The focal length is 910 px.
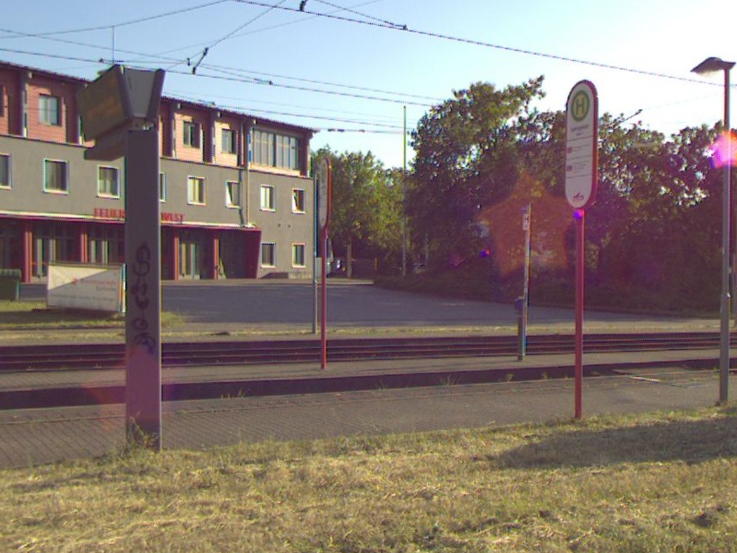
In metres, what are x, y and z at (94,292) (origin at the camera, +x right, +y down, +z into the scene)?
(-10.43, 0.57, 34.78)

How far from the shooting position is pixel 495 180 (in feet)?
189

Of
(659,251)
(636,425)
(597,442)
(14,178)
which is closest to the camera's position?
(597,442)

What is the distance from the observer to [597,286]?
5399 cm

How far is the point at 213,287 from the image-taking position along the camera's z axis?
158 feet

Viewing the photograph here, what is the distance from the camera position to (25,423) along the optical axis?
9.54 m

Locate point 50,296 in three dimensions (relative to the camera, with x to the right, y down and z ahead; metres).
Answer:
(-12.39, 0.77, 35.56)

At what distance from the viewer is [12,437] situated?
28.2ft

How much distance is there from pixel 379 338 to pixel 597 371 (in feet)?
26.4

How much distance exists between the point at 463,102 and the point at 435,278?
13.5 m

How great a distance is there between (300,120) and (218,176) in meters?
10.8

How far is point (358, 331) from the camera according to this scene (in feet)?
78.6

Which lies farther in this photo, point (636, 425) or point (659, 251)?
point (659, 251)

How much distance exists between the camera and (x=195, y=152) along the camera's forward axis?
6548 cm

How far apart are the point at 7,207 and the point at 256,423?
46560 mm

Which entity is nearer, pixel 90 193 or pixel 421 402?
pixel 421 402

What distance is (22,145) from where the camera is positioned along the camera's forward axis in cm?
5271

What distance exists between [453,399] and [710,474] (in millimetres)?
5006

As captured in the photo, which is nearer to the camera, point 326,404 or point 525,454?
point 525,454

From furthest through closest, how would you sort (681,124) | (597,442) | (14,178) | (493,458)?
(681,124)
(14,178)
(597,442)
(493,458)

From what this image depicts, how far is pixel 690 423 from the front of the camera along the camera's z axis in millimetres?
9609

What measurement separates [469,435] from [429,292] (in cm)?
4554

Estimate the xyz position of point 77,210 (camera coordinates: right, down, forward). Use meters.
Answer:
(-17.52, -3.78, 55.15)
